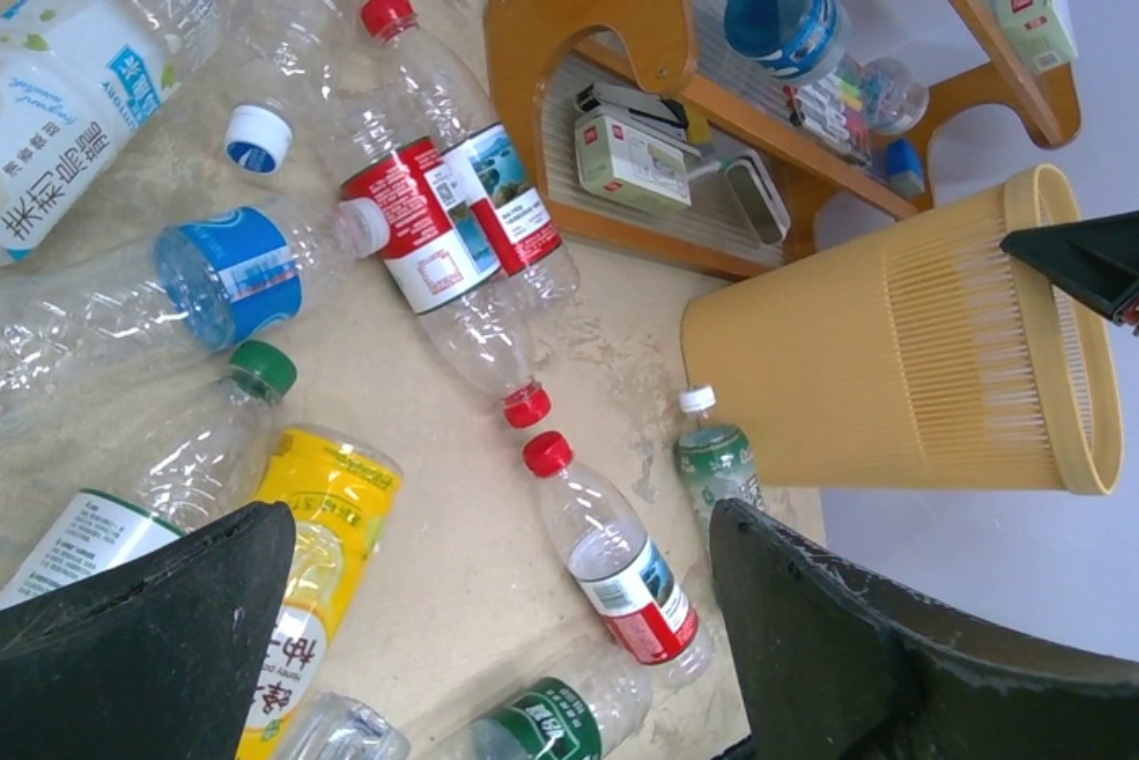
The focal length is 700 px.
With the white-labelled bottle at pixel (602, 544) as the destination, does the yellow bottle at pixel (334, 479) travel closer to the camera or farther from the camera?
Farther.
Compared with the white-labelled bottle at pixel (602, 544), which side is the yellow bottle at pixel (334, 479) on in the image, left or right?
Left.
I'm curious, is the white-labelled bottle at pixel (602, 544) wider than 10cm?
No.
